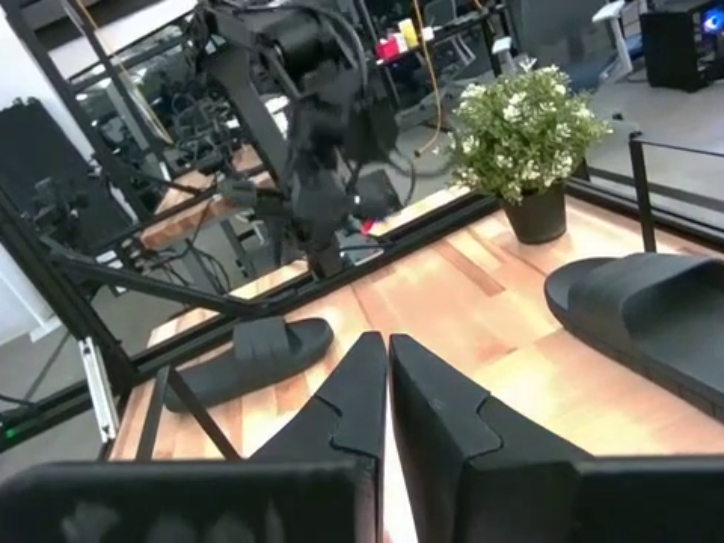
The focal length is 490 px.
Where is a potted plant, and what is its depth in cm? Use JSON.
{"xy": [528, 125], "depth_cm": 55.4}
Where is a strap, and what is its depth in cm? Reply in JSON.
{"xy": [640, 272], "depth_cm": 38.2}
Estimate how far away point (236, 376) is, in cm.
61.6
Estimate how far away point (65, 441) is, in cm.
71.7
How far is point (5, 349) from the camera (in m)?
3.881
